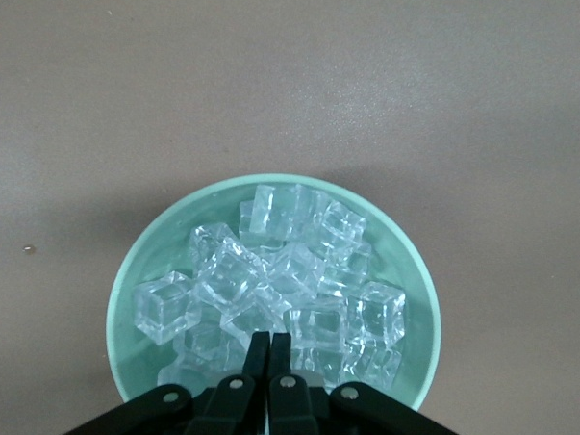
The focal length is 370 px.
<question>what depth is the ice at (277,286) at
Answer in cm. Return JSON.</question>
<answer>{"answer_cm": 16.5}</answer>
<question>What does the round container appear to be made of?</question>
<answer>It appears to be made of plastic.</answer>
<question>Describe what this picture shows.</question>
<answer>A black gripper reaches over a pale green bowl filled with clear cubes, resting on a plain greyish-brown surface.</answer>
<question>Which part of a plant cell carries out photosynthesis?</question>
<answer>The chloroplast</answer>
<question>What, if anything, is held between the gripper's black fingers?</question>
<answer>Nothing that can be seen</answer>
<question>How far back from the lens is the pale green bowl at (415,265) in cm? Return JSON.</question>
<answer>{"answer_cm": 15.4}</answer>
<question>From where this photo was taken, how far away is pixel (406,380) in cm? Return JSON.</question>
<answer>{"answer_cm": 15.5}</answer>
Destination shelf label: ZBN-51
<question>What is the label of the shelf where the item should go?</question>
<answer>ZBN-51</answer>
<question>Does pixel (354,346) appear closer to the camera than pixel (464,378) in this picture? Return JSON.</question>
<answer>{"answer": true}</answer>
